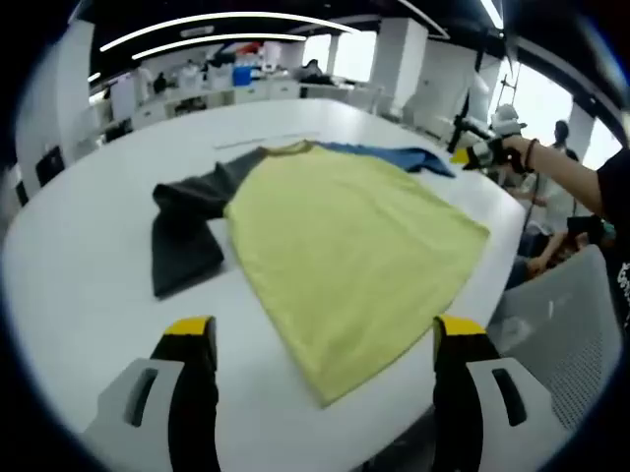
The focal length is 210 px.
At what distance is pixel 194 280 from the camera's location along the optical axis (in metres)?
0.179

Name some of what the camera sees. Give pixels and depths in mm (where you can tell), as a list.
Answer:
- white bench (79, 275)
- garment (345, 246): 237 mm
- grey chair (561, 334)

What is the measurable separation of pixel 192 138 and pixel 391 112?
3.841 metres

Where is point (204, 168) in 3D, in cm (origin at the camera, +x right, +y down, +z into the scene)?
(-22.7, -12.1, 34.2)

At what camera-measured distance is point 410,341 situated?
160mm

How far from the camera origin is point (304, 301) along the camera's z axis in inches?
7.18

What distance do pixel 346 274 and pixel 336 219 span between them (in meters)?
0.084

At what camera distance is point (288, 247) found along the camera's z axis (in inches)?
8.93

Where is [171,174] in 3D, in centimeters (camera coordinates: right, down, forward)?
(-29.6, -11.3, 32.1)

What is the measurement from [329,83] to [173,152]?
265.9 cm

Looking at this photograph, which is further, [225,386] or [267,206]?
[267,206]

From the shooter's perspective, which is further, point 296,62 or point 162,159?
point 296,62

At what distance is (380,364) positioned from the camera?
0.144 m

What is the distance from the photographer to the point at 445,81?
2.995 metres

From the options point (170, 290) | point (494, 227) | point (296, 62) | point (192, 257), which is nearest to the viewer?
point (170, 290)

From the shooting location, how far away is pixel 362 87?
2.131 m

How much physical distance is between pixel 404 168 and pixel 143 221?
0.497m

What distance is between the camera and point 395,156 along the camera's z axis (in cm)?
46.7
